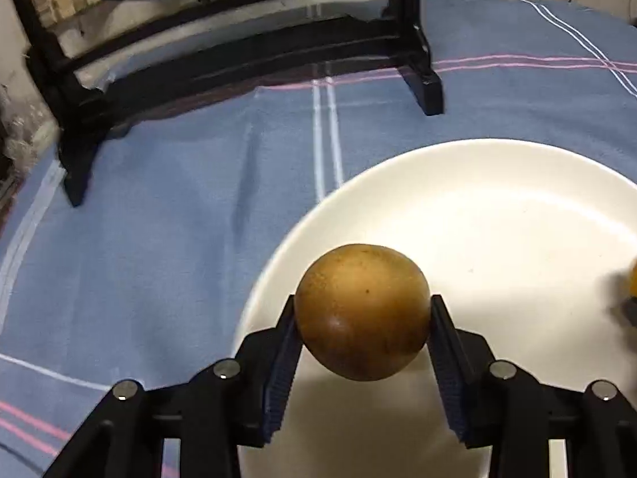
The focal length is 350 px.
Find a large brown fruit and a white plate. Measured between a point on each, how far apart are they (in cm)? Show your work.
Large brown fruit: pixel (361, 303), depth ~ 9.7 cm
White plate: pixel (529, 236), depth ~ 18.4 cm
Offset across the image ~ 9.6 cm
Depth offset = 18.4 - 9.7 = 8.7 cm
Total distance = sqrt(offset across the image**2 + depth offset**2) = sqrt(9.6**2 + 8.7**2) = 13.0 cm
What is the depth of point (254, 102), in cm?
29.5
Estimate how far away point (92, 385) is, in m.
0.145
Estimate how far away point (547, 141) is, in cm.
23.7
